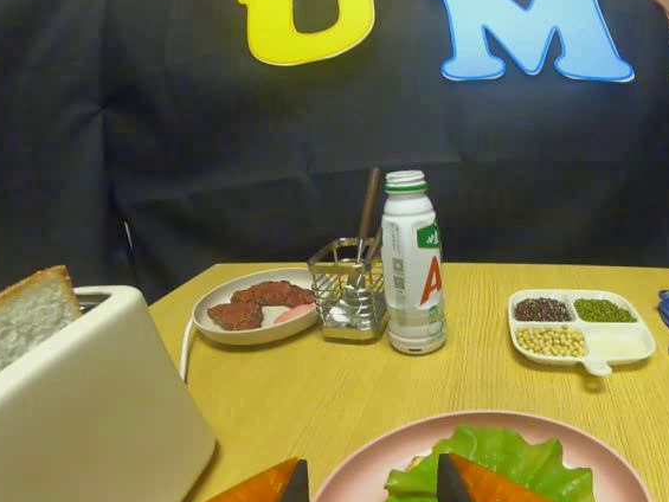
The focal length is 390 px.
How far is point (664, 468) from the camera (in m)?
0.214
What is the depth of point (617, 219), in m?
0.642
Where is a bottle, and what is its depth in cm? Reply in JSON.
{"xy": [413, 242], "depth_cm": 36.0}
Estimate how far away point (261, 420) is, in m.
0.344
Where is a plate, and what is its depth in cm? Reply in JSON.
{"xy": [293, 274], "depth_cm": 62.0}
